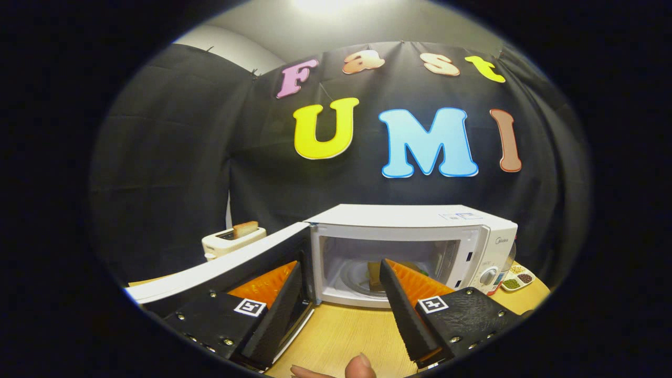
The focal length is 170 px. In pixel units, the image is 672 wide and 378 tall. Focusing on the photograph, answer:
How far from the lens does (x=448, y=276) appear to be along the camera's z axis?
243mm

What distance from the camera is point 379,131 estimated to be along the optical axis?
0.58 meters

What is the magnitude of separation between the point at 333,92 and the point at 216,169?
0.76 m

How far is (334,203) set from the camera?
25.68 inches

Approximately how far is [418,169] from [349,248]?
1.251 ft

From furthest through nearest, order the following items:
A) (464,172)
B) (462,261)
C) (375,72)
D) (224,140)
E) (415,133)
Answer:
(224,140) → (375,72) → (415,133) → (464,172) → (462,261)

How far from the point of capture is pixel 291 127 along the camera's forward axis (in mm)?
719

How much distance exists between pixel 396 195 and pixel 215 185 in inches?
35.47

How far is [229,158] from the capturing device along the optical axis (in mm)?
829

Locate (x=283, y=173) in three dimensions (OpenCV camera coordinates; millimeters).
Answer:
(-253, -114, 727)

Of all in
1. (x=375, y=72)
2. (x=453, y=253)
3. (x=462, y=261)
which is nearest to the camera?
(x=462, y=261)

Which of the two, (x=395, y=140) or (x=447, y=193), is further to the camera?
(x=395, y=140)

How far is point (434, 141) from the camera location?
500 millimetres

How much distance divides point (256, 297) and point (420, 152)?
0.60 meters

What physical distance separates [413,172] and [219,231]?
1006 millimetres

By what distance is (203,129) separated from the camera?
65.3cm

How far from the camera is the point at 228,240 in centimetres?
37.7

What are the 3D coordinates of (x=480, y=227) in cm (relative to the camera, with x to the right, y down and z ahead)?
(23.6, 6.1, 21.6)

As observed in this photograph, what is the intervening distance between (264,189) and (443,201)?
76.0cm

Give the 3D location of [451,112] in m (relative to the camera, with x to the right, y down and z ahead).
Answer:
(0.416, -0.359, 0.469)

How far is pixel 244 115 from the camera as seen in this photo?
828 mm

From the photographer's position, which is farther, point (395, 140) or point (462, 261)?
point (395, 140)

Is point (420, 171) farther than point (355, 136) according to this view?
No
